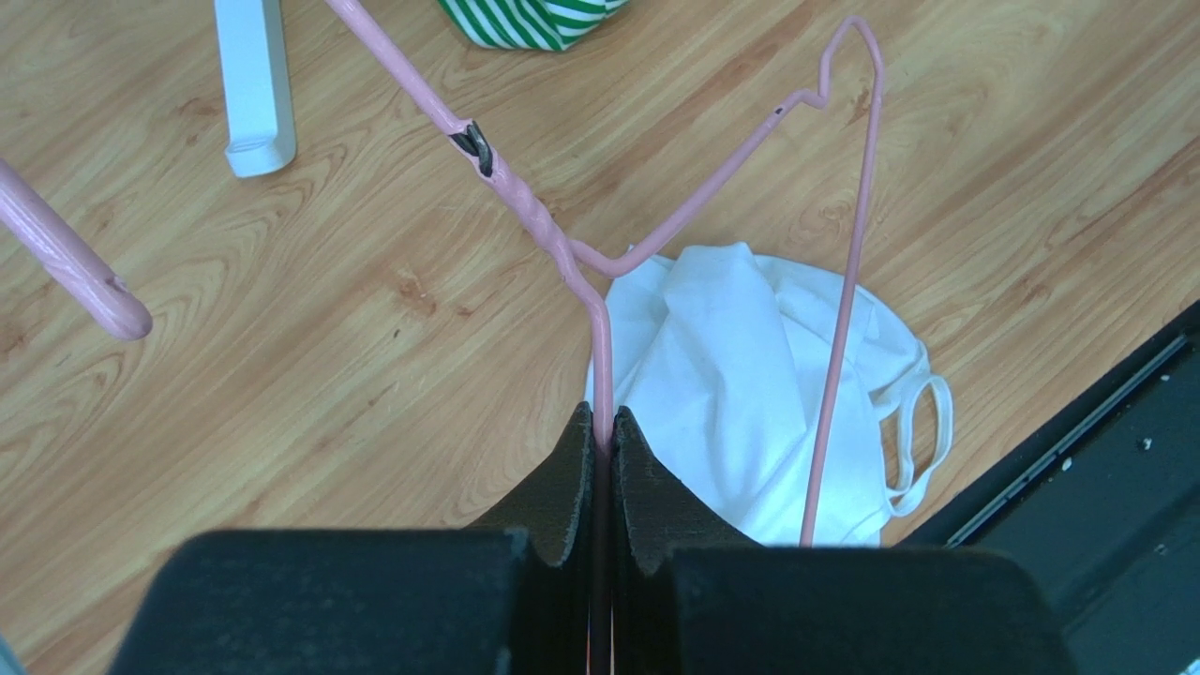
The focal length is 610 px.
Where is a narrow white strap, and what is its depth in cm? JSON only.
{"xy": [906, 495], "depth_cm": 33.4}
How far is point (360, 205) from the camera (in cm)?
36.4
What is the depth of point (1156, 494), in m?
0.328
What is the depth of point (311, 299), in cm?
36.3
